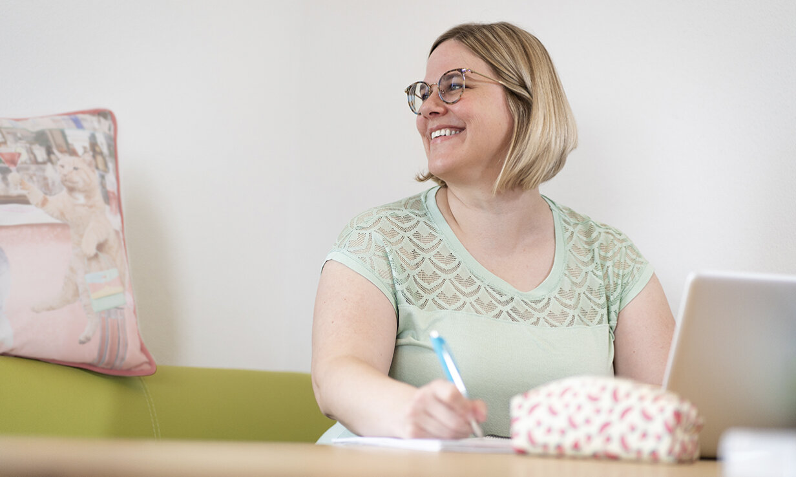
What distance separates the surface at <95, 269> from the camera? I need it in feet. Round it. Number only. 5
Check if the blue pen @ <452, 373> is closer to camera than the woman. Yes
is the round eyeglasses further away than 9 feet from cam No
Which of the two, the surface at <373, 18> or the surface at <467, 363>, is further from the camera? surface at <373, 18>
camera to the surface at <321, 110> distance pls
I need it in feet. Round it. Number only. 7
